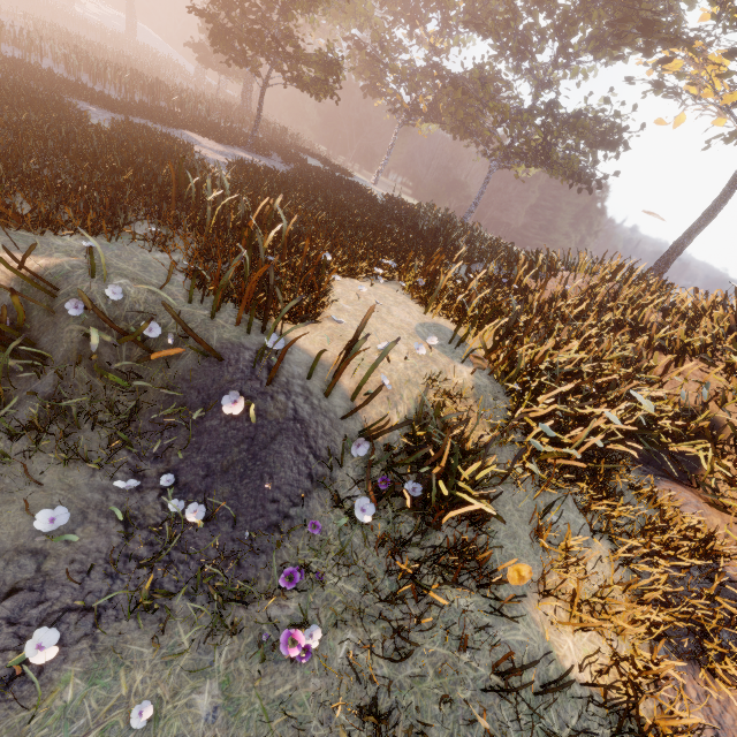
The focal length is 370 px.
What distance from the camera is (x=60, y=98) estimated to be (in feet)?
37.4

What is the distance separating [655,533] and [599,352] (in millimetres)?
4920

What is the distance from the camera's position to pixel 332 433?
4.50 metres

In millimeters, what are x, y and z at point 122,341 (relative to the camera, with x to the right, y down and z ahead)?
(-3002, -330, 4500)

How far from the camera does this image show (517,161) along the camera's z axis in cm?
3100

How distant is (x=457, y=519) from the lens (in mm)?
4754

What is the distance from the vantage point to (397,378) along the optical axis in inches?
231

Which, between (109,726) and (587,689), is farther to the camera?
(587,689)

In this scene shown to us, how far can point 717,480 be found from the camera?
8.02 metres

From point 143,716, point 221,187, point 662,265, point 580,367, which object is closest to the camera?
point 143,716

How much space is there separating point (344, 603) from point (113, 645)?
1.83 meters

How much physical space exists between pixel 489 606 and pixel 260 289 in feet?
16.7

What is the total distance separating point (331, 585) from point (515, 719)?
6.29 feet

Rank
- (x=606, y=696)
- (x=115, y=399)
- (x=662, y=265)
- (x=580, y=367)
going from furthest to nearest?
(x=662, y=265) > (x=580, y=367) > (x=115, y=399) > (x=606, y=696)

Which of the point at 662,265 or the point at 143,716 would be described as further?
the point at 662,265

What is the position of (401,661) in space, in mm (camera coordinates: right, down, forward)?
(280, 2504, 3148)

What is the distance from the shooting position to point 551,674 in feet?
11.8

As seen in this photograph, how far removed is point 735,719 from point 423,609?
447cm

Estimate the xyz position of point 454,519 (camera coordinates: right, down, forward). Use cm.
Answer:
(111, 197, 479)

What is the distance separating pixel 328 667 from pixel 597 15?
35.0 meters

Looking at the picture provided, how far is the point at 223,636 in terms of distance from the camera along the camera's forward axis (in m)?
3.04

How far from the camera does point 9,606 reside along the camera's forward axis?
2820mm

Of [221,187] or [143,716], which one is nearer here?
[143,716]
